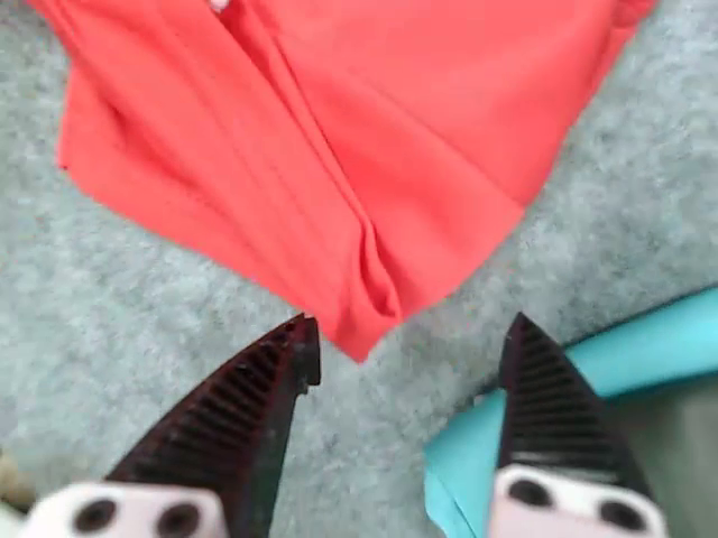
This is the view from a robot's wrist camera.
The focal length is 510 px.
Operator: Check whether the spot at (167,317) lies at a greater depth than the spot at (167,37). (yes/no)
Robot: yes
Operator: How far off is the spot at (671,174) from whoever took this picture, in centimeters?
Robot: I'd estimate 16.5 centimetres.
Operator: how far apart the spot at (671,174) and the spot at (167,317)
Measure in centimeters.
Robot: Estimated: 17.6 centimetres.
Operator: Kindly provide the distance between the spot at (475,210) and the spot at (258,201). Measure in centimeters.
Robot: That's roughly 6.5 centimetres.
Operator: What's the depth to the spot at (258,201), in centimeters?
Robot: Close to 15.6 centimetres.
Operator: Range to the spot at (475,210), in centimeters?
Robot: Roughly 14.9 centimetres.
